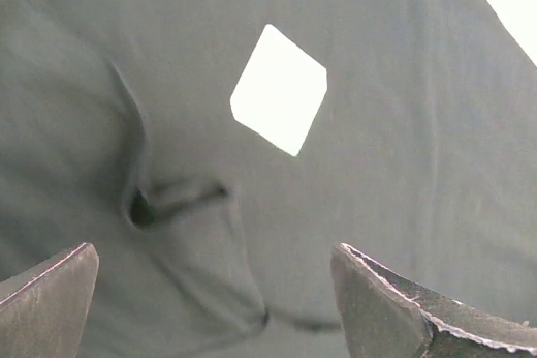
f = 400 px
<question>Which side of the small pinched wrinkle @ (x=171, y=204) would I tap, left or right as seen in the image, to move it farther from the small white square label @ (x=278, y=88)?</question>
<answer>Right</answer>
<question>Would swinging the camera right bring the small pinched wrinkle @ (x=171, y=204) closer to the middle of the image?</question>
<answer>No</answer>
